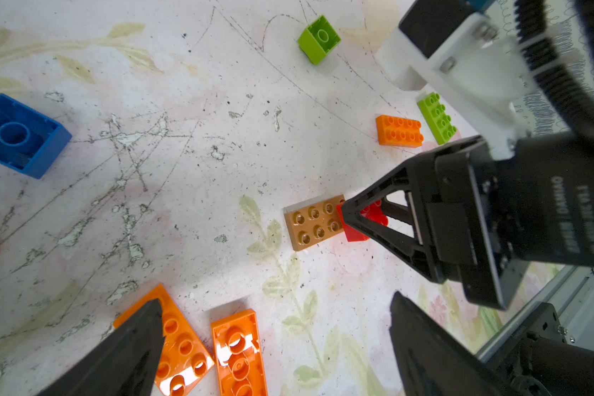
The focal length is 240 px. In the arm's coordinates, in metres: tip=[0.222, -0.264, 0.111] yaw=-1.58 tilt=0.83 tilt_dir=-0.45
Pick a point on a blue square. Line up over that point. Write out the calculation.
Blue square: pixel (11, 134)
Spot straight below the gripper: (223, 281)
Offset right in the image ≈ -0.128 m
Offset up in the image ≈ 0.082 m
Image right, in the arm's axes = (cos(yaw), sin(yaw)) = (cos(-1.58), sin(-1.58)) = (-0.009, -1.000)
Image up, in the arm's axes = (-sin(yaw), cos(yaw)) = (1.000, -0.009)
Move = offset right × image right + offset up × image up = -0.128 × (-0.009, -1.000) + 0.082 × (1.000, -0.009) = (0.083, 0.127) m
Target = tip + move = (0.222, -0.264) + (0.083, 0.127) = (0.305, -0.137) m
Length of the move = √(0.083² + 0.127²) = 0.152 m
Lined up already (within 0.02 m)? 0.152 ≥ 0.02, so no
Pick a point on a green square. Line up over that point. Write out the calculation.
Green square: pixel (319, 39)
Spot straight below the gripper: (223, 281)
Offset right in the image ≈ 0.080 m
Offset up in the image ≈ 0.213 m
Image right, in the arm's axes = (cos(yaw), sin(yaw)) = (cos(-1.58), sin(-1.58)) = (-0.009, -1.000)
Image up, in the arm's axes = (-sin(yaw), cos(yaw)) = (1.000, -0.009)
Move = offset right × image right + offset up × image up = 0.080 × (-0.009, -1.000) + 0.213 × (1.000, -0.009) = (0.212, -0.082) m
Target = tip + move = (0.222, -0.264) + (0.212, -0.082) = (0.434, -0.346) m
Length of the move = √(0.212² + (-0.082)²) = 0.227 m
Lined up already (within 0.02 m)? 0.227 ≥ 0.02, so no
